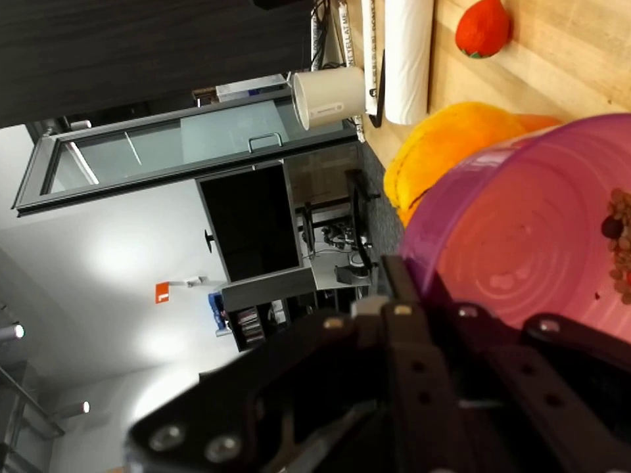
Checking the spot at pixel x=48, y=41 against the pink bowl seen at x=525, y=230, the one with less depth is the pink bowl seen at x=525, y=230.
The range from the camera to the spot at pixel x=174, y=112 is 4.6 metres.
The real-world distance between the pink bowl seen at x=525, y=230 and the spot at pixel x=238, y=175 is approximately 4.1 metres.
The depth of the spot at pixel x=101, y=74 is 1.3 metres.
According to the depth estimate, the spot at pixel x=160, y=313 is 5.3 metres from the camera.
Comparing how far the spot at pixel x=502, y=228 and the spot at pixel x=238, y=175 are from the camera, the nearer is the spot at pixel x=502, y=228.
